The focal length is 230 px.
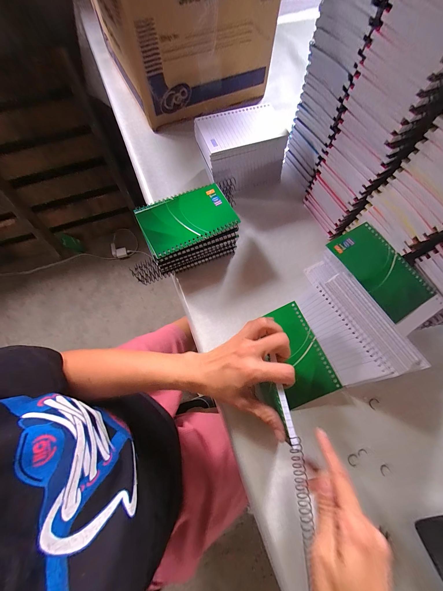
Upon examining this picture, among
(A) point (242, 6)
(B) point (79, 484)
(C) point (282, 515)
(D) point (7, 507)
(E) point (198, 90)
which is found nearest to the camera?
(D) point (7, 507)

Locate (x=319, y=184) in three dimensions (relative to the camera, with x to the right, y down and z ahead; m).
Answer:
(0.163, -0.184, 0.379)

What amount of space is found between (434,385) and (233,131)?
1.666 feet

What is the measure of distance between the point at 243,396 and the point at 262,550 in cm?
103.8

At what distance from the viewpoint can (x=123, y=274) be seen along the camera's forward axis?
121.8 centimetres

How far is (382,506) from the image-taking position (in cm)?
27.7

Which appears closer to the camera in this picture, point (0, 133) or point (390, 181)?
point (390, 181)

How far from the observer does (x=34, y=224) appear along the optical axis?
1117mm

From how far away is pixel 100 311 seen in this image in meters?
1.146

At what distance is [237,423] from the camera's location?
1.001 ft

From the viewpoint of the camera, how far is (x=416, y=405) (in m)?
0.317

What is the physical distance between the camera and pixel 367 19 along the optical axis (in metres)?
0.233

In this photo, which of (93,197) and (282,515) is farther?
(93,197)

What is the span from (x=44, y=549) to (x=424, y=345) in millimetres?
488

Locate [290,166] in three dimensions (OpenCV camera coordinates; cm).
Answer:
(13.3, -24.9, 44.2)

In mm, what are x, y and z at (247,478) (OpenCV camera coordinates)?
(33, 228, 285)

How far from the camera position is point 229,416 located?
30.7cm

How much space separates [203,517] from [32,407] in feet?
1.100

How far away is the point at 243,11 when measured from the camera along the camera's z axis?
1.234ft

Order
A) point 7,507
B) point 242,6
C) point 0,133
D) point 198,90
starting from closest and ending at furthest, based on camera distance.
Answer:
point 7,507 < point 242,6 < point 198,90 < point 0,133

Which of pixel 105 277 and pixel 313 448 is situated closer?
pixel 313 448

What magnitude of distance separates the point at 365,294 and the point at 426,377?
0.164 meters

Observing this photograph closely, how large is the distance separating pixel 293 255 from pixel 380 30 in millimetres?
258
